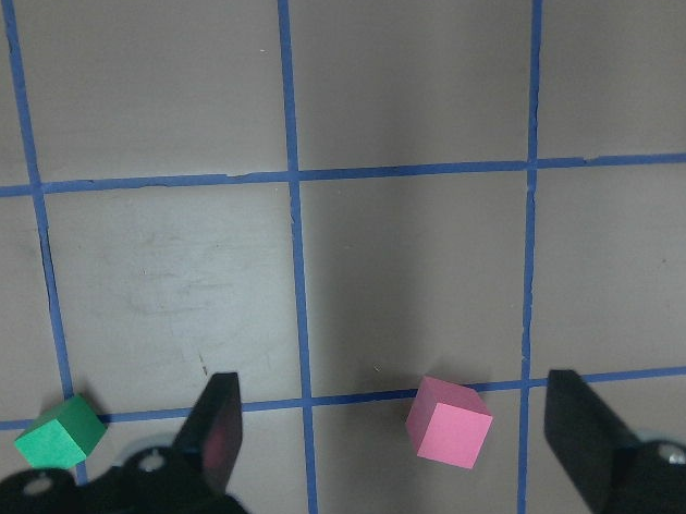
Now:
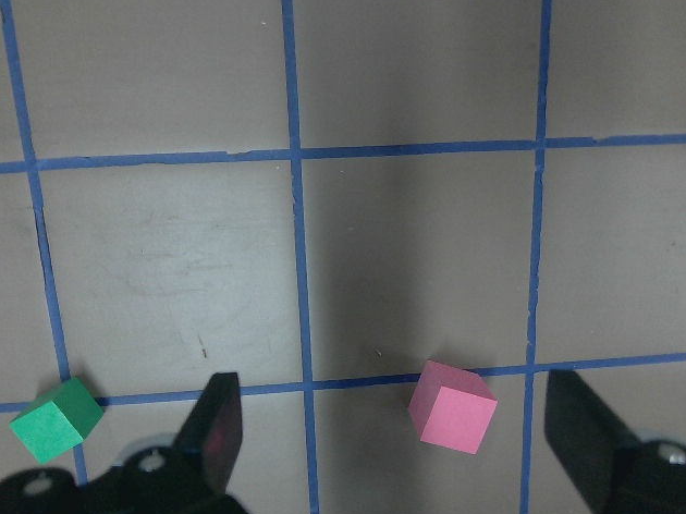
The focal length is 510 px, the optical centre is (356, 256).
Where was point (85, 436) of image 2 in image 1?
[88, 453]
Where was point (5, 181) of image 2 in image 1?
[11, 204]
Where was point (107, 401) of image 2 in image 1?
[109, 418]
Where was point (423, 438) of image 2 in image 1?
[419, 453]
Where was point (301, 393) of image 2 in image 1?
[299, 409]
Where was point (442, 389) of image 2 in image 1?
[439, 404]
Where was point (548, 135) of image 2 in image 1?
[539, 156]
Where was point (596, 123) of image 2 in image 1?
[586, 144]
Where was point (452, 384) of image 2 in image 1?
[449, 400]
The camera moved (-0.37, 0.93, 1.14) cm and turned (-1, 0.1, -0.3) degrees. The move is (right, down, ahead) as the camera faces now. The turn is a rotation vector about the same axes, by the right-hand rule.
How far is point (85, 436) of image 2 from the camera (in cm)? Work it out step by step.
Match in image 1: (88, 453)
Lens distortion: small
Corrected for the turn = (88, 453) rotated by (1, -0.1, 0.3) degrees = (88, 442)
Disparity in y = 442 - 436 = 6 px, too small to triangulate
Estimated depth ≈ 47.2 cm
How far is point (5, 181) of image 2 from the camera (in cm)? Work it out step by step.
Match in image 1: (11, 204)
Lens distortion: small
Corrected for the turn = (11, 204) rotated by (1, -0.1, 0.3) degrees = (9, 193)
Disparity in y = 193 - 181 = 12 px
Pixels from centre = 193 - 256 = -63 px
Depth = (focal length · move down - pixels from centre · move ahead) / disparity = (510 · 0.93 - (-63) · 1.14) / 12 = (474.3 - (-71.82)) / 12 = 546.12 / 12 = 45.5 cm
